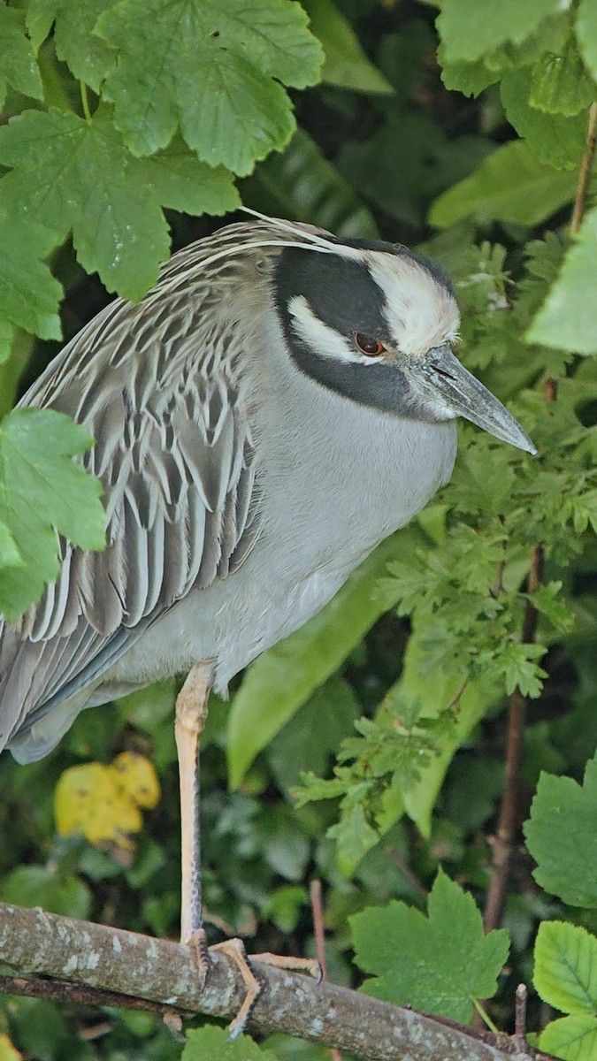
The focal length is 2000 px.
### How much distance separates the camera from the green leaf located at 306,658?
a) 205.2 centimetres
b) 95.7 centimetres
b

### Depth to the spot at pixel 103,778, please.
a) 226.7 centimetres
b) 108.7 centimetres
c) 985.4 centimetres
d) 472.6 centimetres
b

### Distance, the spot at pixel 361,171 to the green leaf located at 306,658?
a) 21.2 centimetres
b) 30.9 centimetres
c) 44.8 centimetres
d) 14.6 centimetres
b

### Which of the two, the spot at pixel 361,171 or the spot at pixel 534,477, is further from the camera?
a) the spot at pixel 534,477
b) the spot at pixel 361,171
b

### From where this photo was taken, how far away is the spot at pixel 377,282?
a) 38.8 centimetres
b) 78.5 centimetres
b

